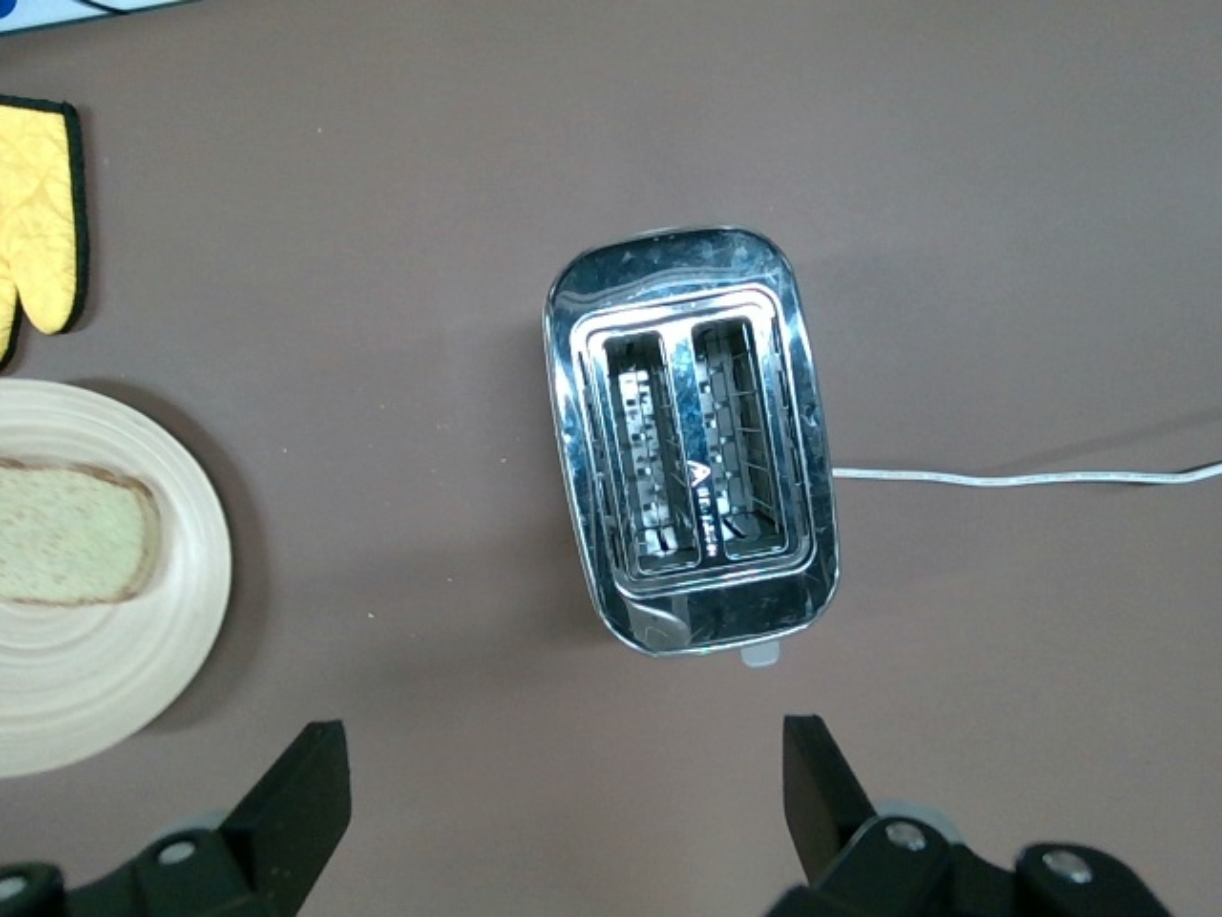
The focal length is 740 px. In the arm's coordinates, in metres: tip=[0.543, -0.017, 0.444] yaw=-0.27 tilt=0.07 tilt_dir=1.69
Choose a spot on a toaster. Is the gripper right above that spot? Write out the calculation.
Toaster: pixel (692, 469)
Where the gripper would land: (605, 541)
Error right in the picture ≈ 0.050 m
Error up in the picture ≈ 0.041 m
Picture right, in the arm's axes = (cos(yaw), sin(yaw)) = (cos(-0.27), sin(-0.27)) = (0.964, -0.267)
Picture up, in the arm's axes = (-sin(yaw), cos(yaw)) = (0.267, 0.964)
Move = error right * picture right + error up * picture up = 0.050 * (0.964, -0.267) + 0.041 * (0.267, 0.964) = (0.059, 0.026) m
Target = tip + move = (0.543, -0.017) + (0.059, 0.026) = (0.602, 0.009) m
Distance to move = sqrt(0.059^2 + 0.026^2) = 0.064 m
Lined up (within 0.02 m)? 0.064 >= 0.02, so no
